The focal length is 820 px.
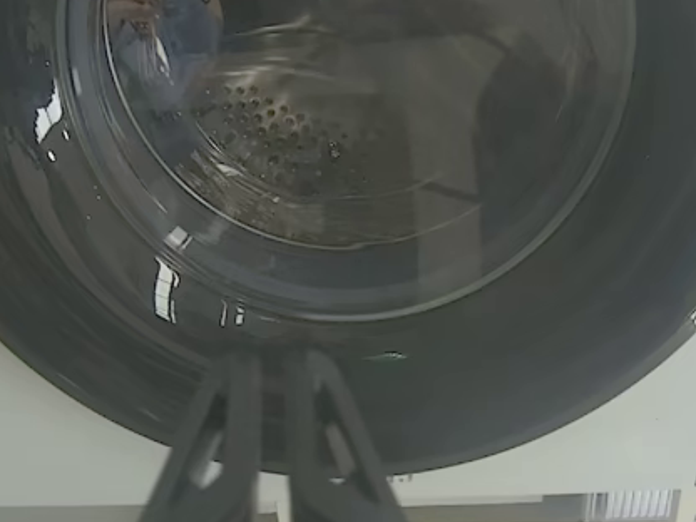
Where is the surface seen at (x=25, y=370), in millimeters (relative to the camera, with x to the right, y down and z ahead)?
(-210, 72, 518)

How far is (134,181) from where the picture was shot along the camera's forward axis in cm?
46.6

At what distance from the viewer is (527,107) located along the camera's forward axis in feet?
1.47

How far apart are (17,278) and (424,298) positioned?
9.23 inches

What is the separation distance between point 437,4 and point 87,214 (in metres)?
0.22

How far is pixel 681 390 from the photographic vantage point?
0.52 m

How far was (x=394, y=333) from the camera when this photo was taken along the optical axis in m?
0.48

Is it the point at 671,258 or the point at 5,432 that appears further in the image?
the point at 5,432

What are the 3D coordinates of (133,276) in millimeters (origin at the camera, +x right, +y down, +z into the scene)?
(-126, 10, 473)

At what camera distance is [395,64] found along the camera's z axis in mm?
449

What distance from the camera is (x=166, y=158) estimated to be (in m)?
0.47

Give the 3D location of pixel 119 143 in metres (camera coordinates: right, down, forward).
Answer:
(-0.129, -0.066, 0.456)

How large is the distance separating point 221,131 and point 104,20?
0.282ft

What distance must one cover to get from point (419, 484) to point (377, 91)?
26.0cm

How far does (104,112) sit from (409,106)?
0.17 metres

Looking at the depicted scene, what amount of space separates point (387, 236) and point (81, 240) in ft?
0.58

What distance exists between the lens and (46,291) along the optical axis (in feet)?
1.49

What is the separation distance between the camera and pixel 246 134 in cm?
46.3

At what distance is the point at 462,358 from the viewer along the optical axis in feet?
1.57
